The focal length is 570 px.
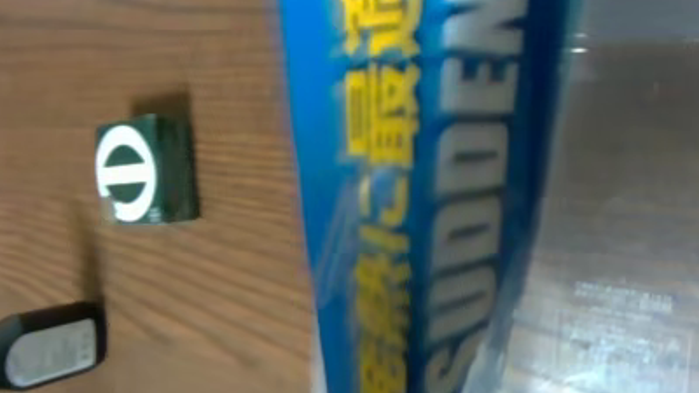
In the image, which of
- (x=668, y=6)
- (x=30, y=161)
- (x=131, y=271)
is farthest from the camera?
(x=30, y=161)

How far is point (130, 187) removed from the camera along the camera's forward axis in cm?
33.9

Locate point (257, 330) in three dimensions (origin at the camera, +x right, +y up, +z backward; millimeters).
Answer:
(-51, -77, -323)

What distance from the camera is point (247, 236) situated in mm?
323

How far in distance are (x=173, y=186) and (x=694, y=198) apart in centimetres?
26.2

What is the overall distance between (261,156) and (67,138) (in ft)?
0.649

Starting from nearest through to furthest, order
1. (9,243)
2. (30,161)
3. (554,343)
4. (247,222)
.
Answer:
(554,343)
(247,222)
(30,161)
(9,243)

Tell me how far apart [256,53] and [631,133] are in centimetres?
19.5

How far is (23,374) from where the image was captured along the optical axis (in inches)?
14.69

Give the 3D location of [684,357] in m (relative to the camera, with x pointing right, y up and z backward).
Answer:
(0.120, -0.058, -0.190)

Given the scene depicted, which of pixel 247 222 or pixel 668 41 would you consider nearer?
pixel 668 41

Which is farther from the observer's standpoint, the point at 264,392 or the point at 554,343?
the point at 264,392

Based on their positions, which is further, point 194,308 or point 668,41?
point 194,308

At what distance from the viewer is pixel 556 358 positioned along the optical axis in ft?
0.716

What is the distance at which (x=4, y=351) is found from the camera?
0.366 meters

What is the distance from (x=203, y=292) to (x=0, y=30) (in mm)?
297

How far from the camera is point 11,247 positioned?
49.8 cm

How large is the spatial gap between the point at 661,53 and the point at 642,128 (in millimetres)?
26

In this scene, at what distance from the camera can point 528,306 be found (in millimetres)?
224

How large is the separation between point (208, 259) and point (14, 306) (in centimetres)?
26.2

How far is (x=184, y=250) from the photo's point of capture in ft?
1.174

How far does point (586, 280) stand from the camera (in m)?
0.210

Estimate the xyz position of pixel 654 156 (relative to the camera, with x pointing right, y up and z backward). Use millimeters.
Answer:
(109, 14, -194)
